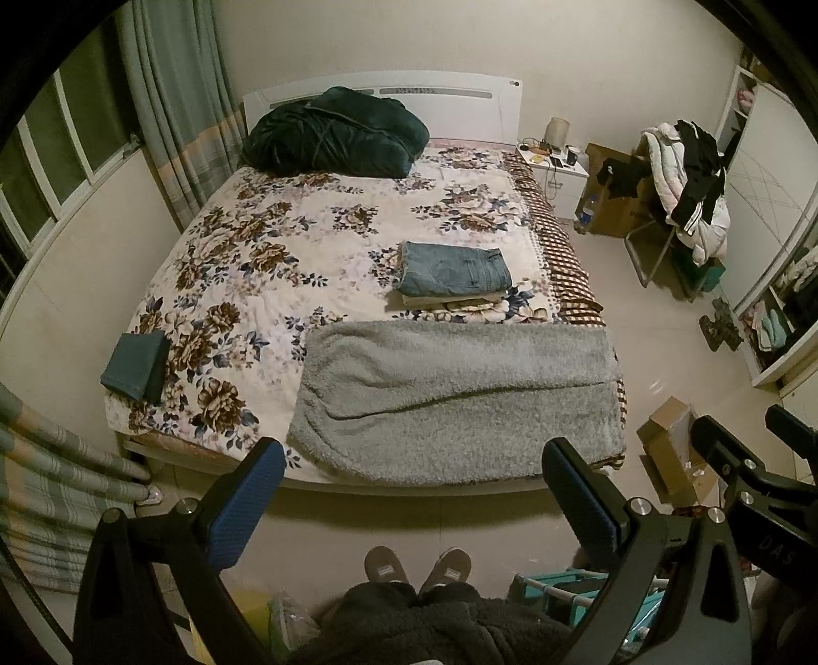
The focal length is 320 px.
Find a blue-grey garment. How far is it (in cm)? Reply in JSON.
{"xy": [435, 271], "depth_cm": 87.9}
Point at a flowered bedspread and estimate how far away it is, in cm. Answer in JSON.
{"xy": [276, 259], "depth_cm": 102.3}
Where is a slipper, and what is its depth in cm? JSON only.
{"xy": [382, 564], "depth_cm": 90.8}
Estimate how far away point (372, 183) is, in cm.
130.9
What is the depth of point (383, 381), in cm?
78.3
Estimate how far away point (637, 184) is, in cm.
147.6
